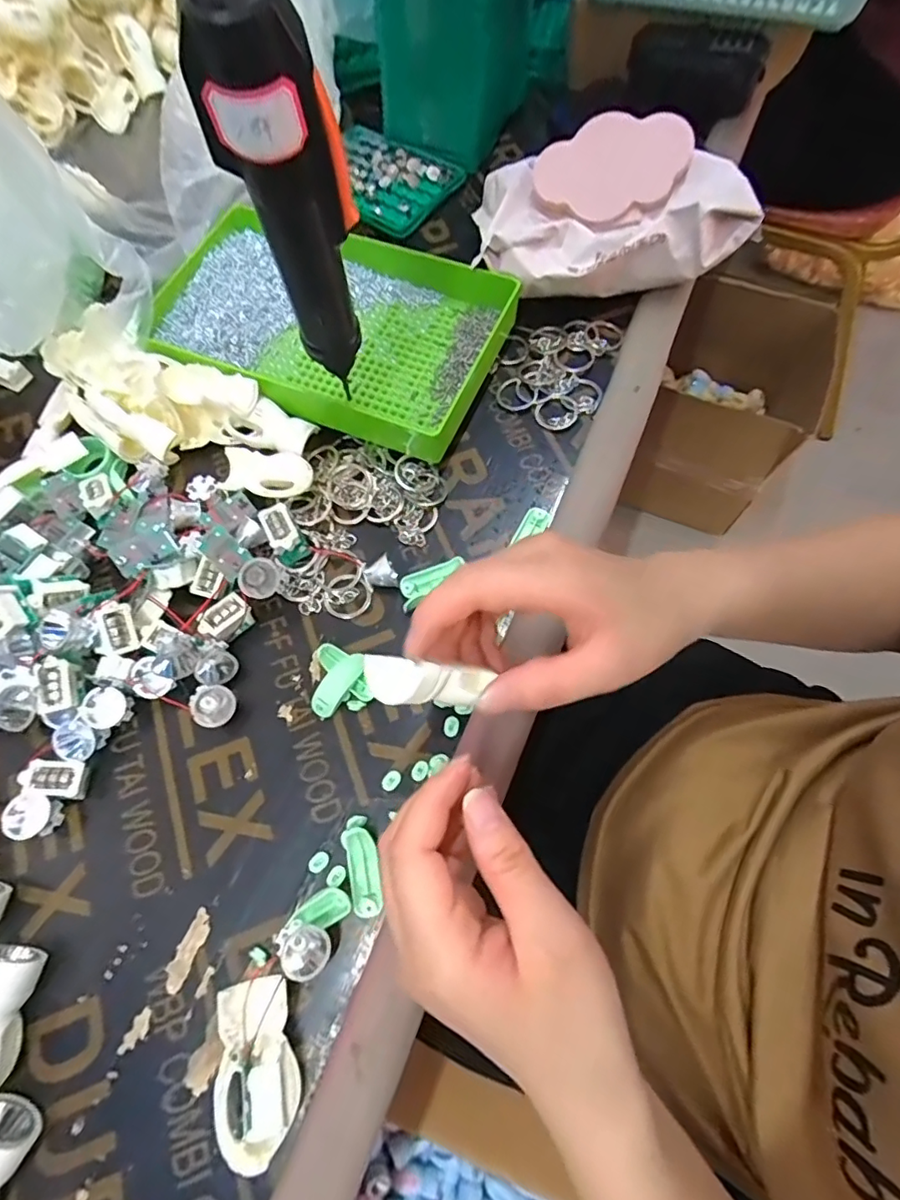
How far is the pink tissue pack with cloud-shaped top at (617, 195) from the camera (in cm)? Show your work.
Endpoints: (473, 214), (763, 214)
Physical size ≈ 21.0 cm
Size in the image = 763 - 473 = 290 px
Focal length ≈ 550 px
Depth = focal length * physical size / size in the image = 550 * 21.0 / 290 = 39.8 cm
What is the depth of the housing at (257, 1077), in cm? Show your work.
Endpoints: (257, 977), (257, 1176)
Physical size ≈ 9.0 cm
Size in the image = 1176 - 977 = 199 px
Depth = focal length * physical size / size in the image = 550 * 9.0 / 199 = 24.9 cm
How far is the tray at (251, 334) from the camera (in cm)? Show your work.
Endpoints: (174, 272), (488, 375)
Physical size ≈ 24.0 cm
Size in the image = sqrt((488 - 174)^2 + (375 - 272)^2) = 330 px
Depth = focal length * physical size / size in the image = 550 * 24.0 / 330 = 40.0 cm
